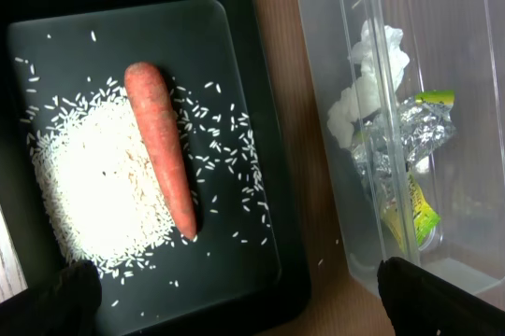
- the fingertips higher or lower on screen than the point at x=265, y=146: lower
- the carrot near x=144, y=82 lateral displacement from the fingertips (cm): 6.5 left
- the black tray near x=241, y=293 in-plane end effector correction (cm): 0.5 right; 14.4 down
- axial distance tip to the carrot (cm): 14.9
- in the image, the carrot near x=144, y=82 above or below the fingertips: above
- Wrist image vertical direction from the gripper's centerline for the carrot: up
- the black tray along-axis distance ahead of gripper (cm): 12.1
